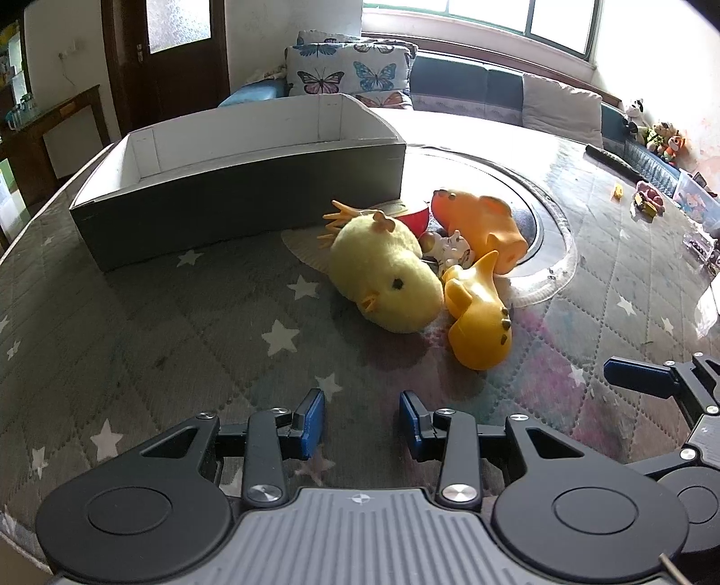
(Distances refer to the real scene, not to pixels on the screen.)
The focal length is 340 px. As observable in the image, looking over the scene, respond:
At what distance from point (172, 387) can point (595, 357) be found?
28.2 centimetres

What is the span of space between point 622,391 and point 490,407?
0.363 feet

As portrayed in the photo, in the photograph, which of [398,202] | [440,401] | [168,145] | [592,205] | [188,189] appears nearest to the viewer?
[440,401]

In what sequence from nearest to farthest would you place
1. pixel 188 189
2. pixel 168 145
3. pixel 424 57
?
pixel 188 189
pixel 168 145
pixel 424 57

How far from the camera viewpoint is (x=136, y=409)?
6.23 inches

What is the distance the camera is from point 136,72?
4.620 feet

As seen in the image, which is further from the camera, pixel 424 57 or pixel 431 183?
pixel 424 57

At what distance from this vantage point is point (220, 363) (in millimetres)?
184

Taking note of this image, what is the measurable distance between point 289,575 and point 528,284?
0.847 feet

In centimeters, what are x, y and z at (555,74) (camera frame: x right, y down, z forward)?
(140.9, -177.4, 166.2)

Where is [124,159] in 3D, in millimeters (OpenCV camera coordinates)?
(-268, -177, 276)

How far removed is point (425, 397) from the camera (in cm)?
17.8

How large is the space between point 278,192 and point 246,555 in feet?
0.78

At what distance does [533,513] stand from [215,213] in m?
0.26

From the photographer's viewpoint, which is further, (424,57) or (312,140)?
(424,57)

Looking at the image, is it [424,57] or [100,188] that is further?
[424,57]

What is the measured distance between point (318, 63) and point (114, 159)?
143.1 cm

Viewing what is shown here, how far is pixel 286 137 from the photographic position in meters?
0.37

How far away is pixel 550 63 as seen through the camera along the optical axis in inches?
70.93

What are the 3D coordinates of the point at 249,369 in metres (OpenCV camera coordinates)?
(-0.065, 0.030, 0.183)

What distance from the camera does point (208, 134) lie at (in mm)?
329

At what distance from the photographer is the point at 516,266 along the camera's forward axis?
0.858 feet

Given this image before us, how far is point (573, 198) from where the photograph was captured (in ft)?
1.19
